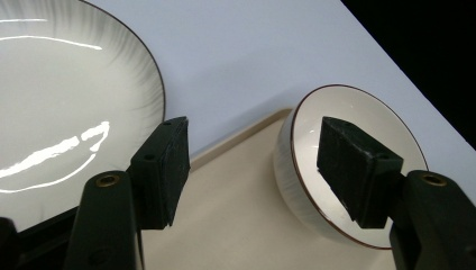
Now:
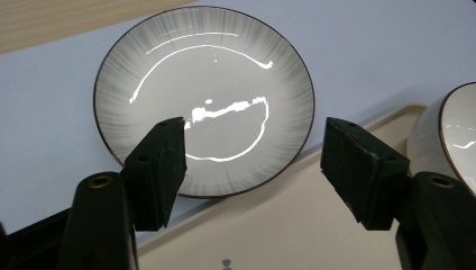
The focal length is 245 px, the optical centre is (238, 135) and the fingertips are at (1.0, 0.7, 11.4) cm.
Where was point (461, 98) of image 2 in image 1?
[317, 100]
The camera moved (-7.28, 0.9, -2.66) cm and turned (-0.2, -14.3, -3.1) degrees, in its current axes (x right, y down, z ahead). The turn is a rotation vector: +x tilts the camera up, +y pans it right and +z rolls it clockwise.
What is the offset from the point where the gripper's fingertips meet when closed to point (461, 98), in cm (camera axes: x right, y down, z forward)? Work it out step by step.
Match in image 1: (317, 100)
Lens distortion: small
With the camera's turn undone = (317, 100) rotated by (0.2, 14.3, 3.1) degrees = (394, 101)
Shift in x = 394 - 461 = -67 px
Pixels from centre = 394 - 238 = 156 px
Depth = (focal length × move right - pixels from centre × move ahead) / shift = (245 × (-7.28) - 156 × (-2.66)) / (-67) = (-1783.6 - (-414.96)) / (-67) = -1368.64 / (-67) = 20.4 cm
Right of the camera ≈ 18.9 cm
Down from the camera ≈ -3.1 cm
From the fingertips = (right, down, depth) - fingertips = (18.9, -3.1, 20.4) - (1.0, 0.7, 11.4) = (17.9, -3.8, 9.0) cm
Between the fingers? no
